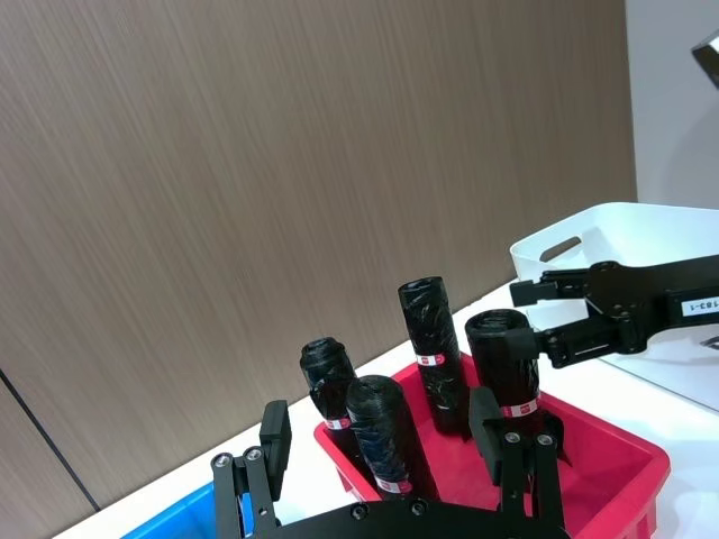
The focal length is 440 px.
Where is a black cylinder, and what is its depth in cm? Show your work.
Position in the image: (383, 426)
Endpoints: (361, 451), (416, 432)
Span in the image = √((416 − 361)² + (451 − 432)²) = 58 px
Real span ≈ 4.1 cm
Distance = focal length × real span / span in the image = 440 × 4.1 / 58 = 31.1 cm
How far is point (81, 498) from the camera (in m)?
0.501
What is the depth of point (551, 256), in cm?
77.5
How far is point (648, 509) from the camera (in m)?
0.277
